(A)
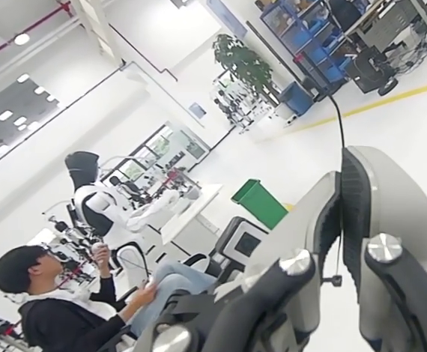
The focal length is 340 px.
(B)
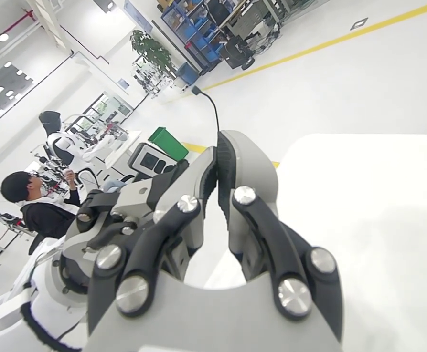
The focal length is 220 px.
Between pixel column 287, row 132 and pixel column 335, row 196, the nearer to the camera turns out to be pixel column 335, row 196.
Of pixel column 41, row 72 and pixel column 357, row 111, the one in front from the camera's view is pixel column 357, row 111.
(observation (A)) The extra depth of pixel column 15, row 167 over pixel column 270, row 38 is 199 cm.
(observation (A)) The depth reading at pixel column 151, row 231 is 317 cm.
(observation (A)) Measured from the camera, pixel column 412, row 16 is 327 cm away.
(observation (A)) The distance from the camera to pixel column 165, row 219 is 326 cm.
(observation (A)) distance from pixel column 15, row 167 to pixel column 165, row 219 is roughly 401 cm
